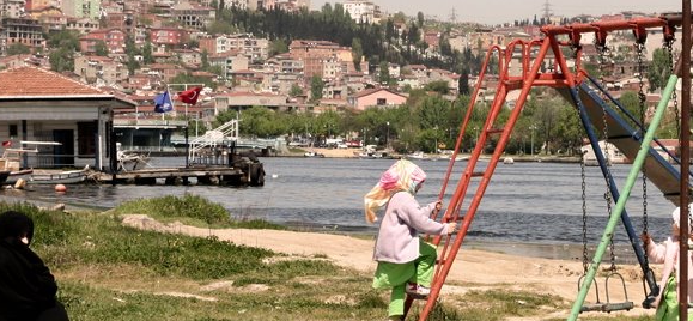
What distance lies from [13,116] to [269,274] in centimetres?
4744

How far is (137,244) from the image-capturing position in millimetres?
22323

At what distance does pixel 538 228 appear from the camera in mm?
51363

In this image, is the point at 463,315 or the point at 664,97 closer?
the point at 664,97

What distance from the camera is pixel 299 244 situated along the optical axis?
96.3ft

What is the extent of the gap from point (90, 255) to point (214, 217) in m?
15.6

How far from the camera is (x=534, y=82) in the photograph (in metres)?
14.8

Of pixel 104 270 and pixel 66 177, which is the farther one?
pixel 66 177

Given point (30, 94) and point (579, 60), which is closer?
point (579, 60)

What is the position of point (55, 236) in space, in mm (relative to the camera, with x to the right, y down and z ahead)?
(-4429, 1159, 22675)

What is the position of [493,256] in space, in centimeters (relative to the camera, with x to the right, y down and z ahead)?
(333, 218, 3342)

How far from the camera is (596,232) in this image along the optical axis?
49591mm

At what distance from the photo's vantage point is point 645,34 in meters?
14.3

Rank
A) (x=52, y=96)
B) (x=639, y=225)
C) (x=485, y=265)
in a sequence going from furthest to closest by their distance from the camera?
(x=52, y=96), (x=639, y=225), (x=485, y=265)

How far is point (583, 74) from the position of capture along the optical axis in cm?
1488

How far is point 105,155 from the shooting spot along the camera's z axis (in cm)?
6887

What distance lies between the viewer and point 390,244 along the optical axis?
46.6 ft

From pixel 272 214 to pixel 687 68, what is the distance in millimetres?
41423

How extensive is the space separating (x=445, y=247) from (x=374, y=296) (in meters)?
3.65

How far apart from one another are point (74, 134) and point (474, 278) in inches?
1841

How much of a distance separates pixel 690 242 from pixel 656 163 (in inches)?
61.7

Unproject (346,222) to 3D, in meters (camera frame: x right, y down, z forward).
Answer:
(0.00, 2.12, 50.97)

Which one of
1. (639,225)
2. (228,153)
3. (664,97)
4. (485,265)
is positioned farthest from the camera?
(228,153)
